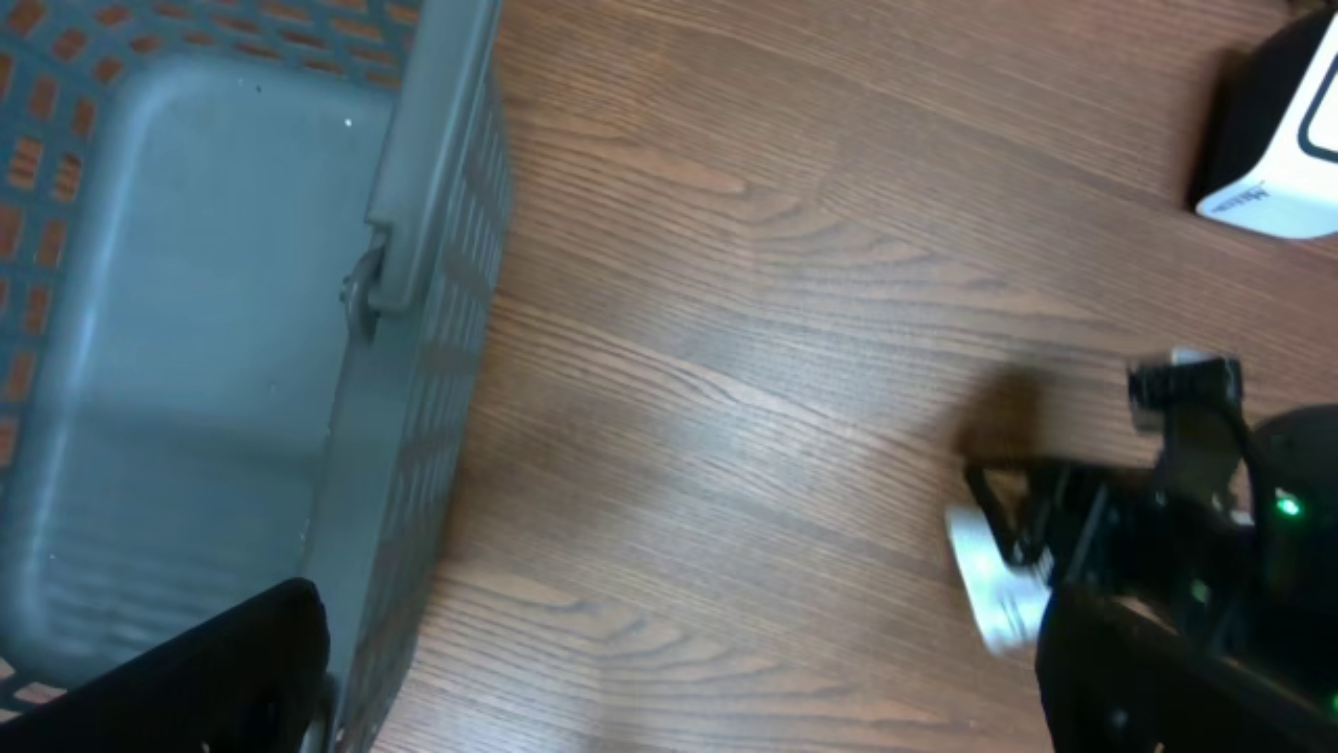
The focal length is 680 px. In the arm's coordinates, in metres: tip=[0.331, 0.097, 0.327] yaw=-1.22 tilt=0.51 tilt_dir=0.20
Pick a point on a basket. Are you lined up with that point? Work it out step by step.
Basket: at (258, 180)
Spot straight below the gripper: (625, 455)
Error right in the image: about -0.223 m
Error up in the image: about 0.164 m
Image right, in the arm's axes = (cos(yaw), sin(yaw)) = (cos(-1.22), sin(-1.22)) = (0.344, -0.939)
Image up, in the arm's axes = (-sin(yaw), cos(yaw)) = (0.939, 0.344)
Move = error right * image right + error up * image up = -0.223 * (0.344, -0.939) + 0.164 * (0.939, 0.344) = (0.077, 0.266) m
Goal = tip + move = (0.331, 0.097) + (0.077, 0.266) = (0.408, 0.363) m
Length of the move = sqrt(0.077^2 + 0.266^2) = 0.277 m
Lined up (within 0.02 m)? 0.277 >= 0.02, so no
